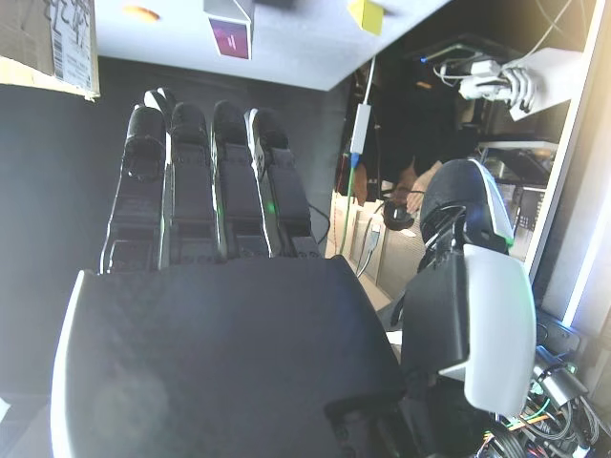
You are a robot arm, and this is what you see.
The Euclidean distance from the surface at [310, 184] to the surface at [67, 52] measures 84.4 cm.
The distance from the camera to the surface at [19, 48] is 18.2 cm.
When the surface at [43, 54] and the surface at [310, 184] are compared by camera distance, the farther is the surface at [310, 184].
